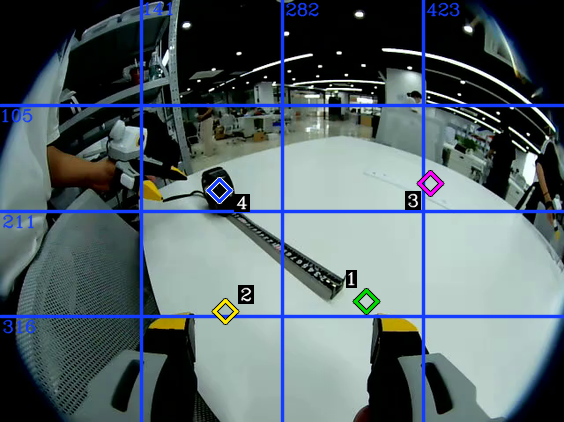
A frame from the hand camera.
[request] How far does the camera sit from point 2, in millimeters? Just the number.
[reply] 180
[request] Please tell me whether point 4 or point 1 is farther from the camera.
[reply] point 4
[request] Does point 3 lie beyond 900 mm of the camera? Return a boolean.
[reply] false
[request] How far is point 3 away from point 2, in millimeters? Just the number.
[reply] 578
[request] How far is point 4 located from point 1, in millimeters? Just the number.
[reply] 303
